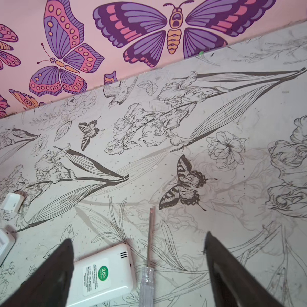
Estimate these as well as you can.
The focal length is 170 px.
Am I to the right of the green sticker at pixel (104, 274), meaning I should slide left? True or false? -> True
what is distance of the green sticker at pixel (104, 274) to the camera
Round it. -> Roughly 23 cm.
